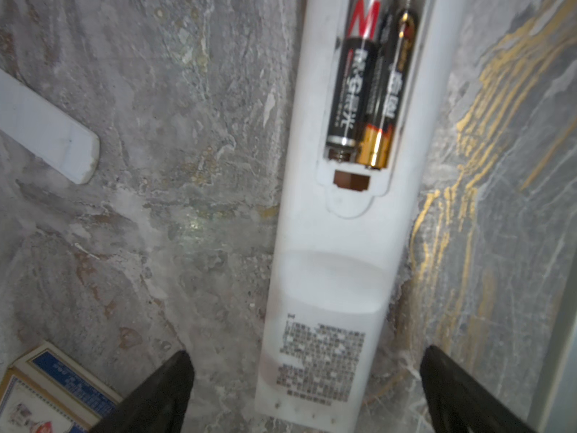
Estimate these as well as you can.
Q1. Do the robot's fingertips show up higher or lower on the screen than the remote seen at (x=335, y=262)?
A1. lower

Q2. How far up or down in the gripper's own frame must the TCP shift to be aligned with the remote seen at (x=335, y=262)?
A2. up 3.5 cm

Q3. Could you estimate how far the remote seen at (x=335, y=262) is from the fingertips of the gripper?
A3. 3.9 cm

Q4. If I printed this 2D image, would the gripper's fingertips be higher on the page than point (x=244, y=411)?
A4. yes

